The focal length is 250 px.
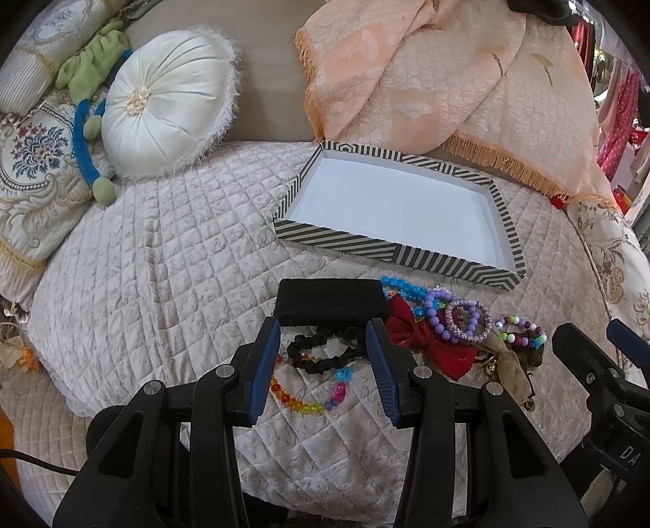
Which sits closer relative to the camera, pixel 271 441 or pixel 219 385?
pixel 219 385

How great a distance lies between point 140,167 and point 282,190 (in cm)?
33.8

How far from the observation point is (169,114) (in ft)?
1.17

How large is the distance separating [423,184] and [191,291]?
0.40 metres

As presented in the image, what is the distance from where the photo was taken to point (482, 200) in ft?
1.25

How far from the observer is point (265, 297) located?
26.4 cm

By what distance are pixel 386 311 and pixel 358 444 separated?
4.85 inches

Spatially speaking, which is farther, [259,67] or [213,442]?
[259,67]

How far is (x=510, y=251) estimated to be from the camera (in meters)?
0.28

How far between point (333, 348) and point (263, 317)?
0.08m

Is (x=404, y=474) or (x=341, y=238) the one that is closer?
(x=404, y=474)

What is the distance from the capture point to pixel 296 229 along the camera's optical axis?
0.29m

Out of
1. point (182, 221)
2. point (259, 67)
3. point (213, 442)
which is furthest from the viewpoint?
point (259, 67)

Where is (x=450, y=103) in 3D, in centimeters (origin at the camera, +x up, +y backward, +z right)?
(31.0, -35.6, 24.6)

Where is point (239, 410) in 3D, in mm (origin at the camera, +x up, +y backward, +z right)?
(-43, -64, -25)

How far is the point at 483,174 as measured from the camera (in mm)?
448

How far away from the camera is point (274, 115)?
505 mm

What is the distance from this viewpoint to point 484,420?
0.05m

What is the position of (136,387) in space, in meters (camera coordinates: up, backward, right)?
(-0.132, -0.194, -0.202)

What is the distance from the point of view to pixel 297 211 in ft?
1.14

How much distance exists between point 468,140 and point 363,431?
527 mm

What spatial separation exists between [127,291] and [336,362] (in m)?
0.28

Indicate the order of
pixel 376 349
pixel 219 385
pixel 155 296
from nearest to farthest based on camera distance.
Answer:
pixel 219 385 < pixel 376 349 < pixel 155 296
